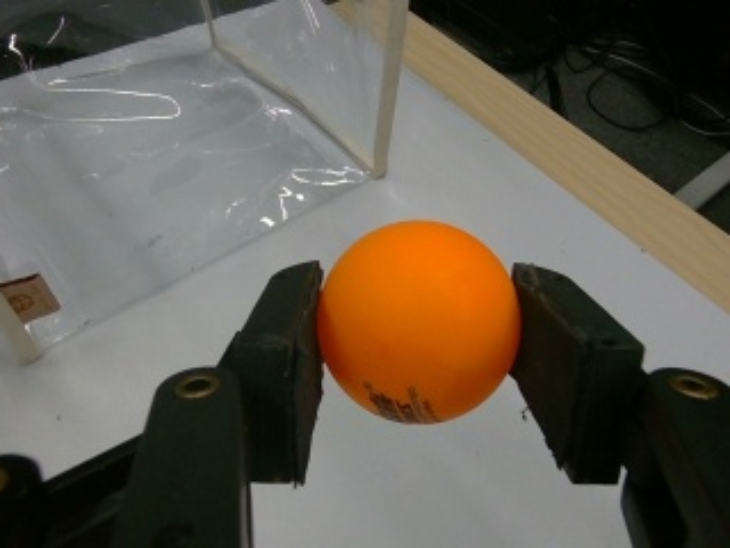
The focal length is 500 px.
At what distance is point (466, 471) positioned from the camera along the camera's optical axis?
9.88 inches

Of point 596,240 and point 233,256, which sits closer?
point 233,256

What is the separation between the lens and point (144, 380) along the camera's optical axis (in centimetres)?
26.4

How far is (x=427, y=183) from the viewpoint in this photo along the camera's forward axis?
363 mm

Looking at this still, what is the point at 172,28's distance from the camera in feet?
1.413

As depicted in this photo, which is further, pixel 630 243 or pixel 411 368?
pixel 630 243

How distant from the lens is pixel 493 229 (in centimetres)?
34.5

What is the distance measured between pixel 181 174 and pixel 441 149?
0.193 m

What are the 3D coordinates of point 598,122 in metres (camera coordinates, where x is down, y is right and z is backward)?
(-0.448, 0.692, -1.444)

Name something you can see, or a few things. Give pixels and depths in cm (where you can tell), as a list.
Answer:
- orange ball (418, 320): 7.1 cm
- clear bag (124, 160)

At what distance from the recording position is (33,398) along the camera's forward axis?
0.832ft

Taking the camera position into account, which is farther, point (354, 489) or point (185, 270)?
point (185, 270)

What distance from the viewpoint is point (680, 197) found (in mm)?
1250

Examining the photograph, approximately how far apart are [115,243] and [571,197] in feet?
1.043

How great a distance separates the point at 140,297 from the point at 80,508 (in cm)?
24.8

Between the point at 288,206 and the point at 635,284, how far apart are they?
0.785 ft

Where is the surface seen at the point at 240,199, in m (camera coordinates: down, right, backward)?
(-0.050, -0.084, -0.338)

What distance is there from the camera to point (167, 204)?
0.330 metres
